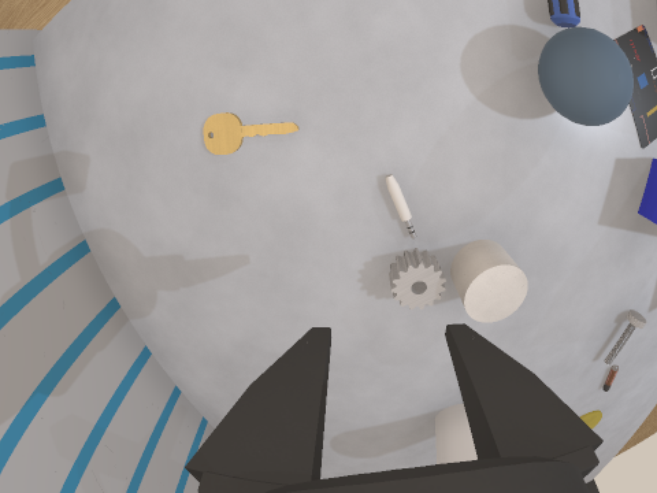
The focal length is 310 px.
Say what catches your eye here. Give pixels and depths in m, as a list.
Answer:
- gear (414, 274): 0.178 m
- bolt (633, 325): 0.190 m
- cylinder (487, 281): 0.160 m
- ball (585, 76): 0.090 m
- card (648, 86): 0.113 m
- key (234, 132): 0.167 m

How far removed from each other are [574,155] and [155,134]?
277 mm

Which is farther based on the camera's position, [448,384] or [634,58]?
[448,384]

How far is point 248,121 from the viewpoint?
6.56 inches

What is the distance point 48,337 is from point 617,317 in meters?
0.502

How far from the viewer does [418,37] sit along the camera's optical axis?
0.136m

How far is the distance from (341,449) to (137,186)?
349 mm

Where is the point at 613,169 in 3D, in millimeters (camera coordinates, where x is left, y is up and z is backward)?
(-203, 57, -148)

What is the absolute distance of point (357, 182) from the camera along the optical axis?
177 millimetres

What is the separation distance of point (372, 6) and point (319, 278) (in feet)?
0.569

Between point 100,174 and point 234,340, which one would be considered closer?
point 100,174

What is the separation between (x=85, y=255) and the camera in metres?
0.215

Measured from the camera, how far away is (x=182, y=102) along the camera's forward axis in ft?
0.536

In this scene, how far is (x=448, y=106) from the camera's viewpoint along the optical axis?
151 mm

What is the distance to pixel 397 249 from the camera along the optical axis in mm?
194

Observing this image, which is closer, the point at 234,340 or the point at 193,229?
the point at 193,229

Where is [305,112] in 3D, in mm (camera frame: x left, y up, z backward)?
(14, 75, -162)

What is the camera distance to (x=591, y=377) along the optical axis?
9.58 inches
